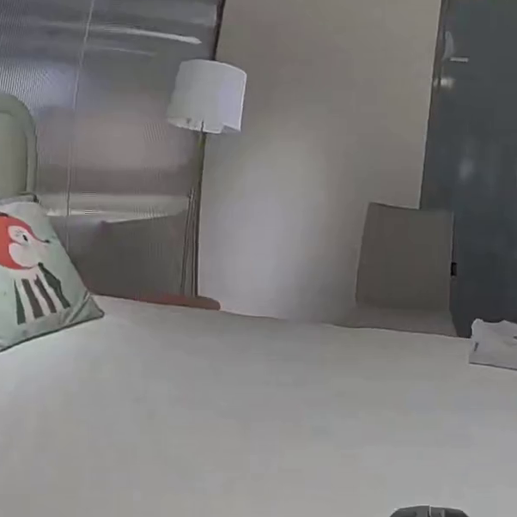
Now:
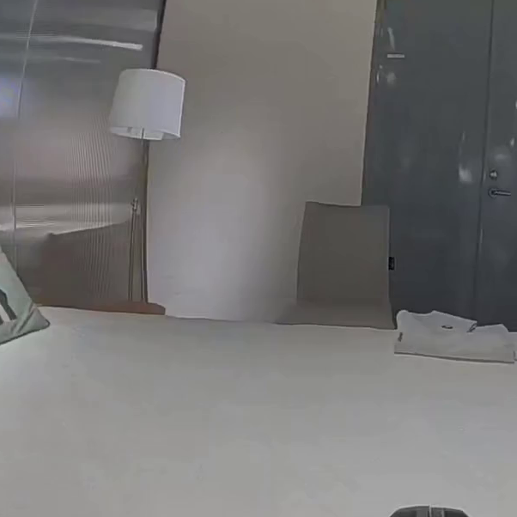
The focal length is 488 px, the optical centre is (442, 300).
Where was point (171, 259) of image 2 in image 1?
[224, 254]
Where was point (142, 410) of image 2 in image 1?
[210, 413]
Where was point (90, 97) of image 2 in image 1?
[148, 89]
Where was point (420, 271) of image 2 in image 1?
[479, 278]
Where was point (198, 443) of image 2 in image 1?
[275, 452]
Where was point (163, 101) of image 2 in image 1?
[224, 94]
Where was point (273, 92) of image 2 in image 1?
[334, 91]
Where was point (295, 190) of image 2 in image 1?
[356, 190]
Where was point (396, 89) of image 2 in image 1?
[458, 93]
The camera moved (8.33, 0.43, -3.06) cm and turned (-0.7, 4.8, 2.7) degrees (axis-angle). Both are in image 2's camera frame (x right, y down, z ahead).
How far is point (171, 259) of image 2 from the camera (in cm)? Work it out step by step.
In image 1: (224, 254)
Lens distortion: too large to triangulate
Depth ~ 269.1 cm
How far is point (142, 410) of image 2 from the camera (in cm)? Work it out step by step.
In image 1: (210, 413)
Lens distortion: too large to triangulate
Depth ~ 70.3 cm
